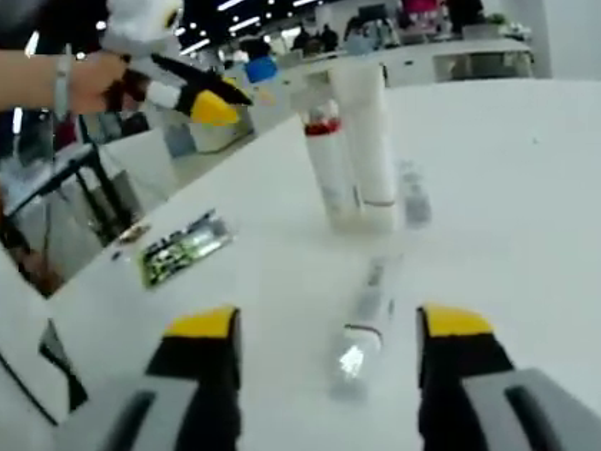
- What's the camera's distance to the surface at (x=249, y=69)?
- 282.2 centimetres
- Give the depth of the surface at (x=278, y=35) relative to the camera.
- 485.4 centimetres
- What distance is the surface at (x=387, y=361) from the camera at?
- 20.4 centimetres
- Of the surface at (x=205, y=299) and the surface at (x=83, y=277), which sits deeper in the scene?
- The surface at (x=83, y=277)
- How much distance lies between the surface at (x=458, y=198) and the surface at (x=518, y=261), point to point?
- 13.1 centimetres
